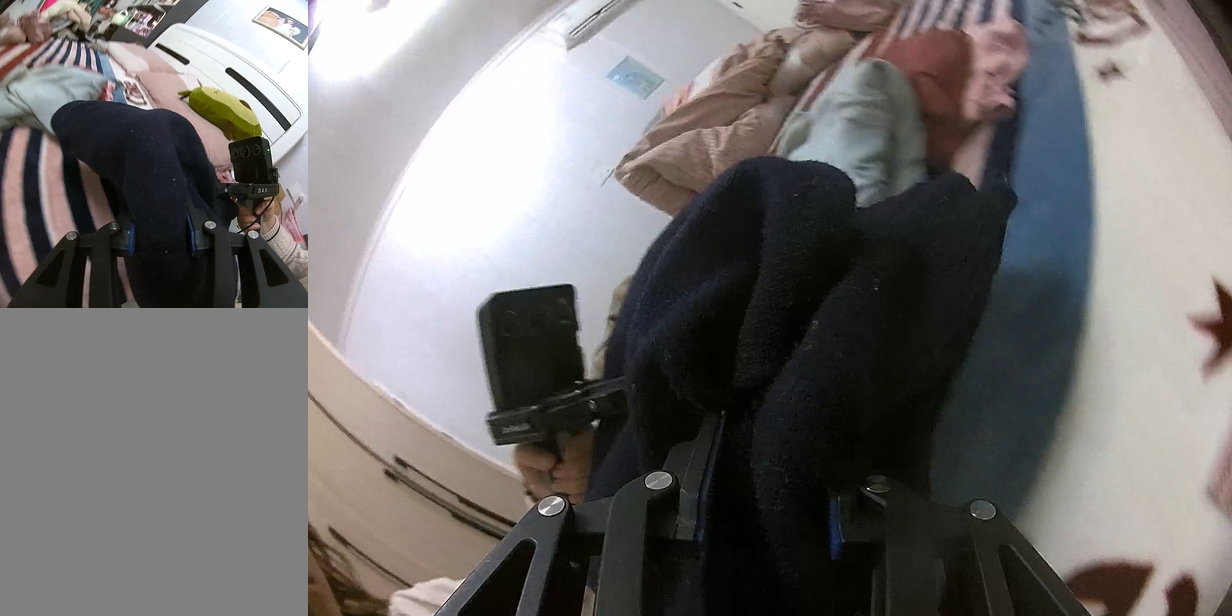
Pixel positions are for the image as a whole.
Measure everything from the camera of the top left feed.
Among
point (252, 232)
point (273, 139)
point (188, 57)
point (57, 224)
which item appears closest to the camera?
point (252, 232)

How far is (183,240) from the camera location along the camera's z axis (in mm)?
78

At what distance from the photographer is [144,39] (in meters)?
1.15

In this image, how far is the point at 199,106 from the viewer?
0.56 metres

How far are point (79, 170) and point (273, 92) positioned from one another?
93.4 cm

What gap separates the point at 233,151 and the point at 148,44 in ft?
4.90

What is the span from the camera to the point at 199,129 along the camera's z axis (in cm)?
47.7

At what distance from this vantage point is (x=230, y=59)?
71.0 cm

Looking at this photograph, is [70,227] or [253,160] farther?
[253,160]

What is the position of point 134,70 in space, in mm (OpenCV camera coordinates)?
(-120, -498, 756)

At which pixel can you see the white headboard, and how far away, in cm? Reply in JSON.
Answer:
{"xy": [246, 78], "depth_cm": 65.6}

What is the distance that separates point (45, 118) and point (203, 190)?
0.915 ft

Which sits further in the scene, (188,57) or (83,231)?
(188,57)

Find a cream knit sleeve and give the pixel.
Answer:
(300, 256)

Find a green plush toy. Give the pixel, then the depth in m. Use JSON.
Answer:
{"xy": [222, 111], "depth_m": 0.512}

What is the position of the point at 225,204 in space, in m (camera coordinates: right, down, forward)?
(0.107, 0.075, 0.191)

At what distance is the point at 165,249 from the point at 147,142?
0.244 ft

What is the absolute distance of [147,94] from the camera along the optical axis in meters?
0.63

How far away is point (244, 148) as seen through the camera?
23.4 cm

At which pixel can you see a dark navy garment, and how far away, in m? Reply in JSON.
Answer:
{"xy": [139, 154], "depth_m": 0.104}

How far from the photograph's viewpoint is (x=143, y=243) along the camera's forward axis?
7.7cm
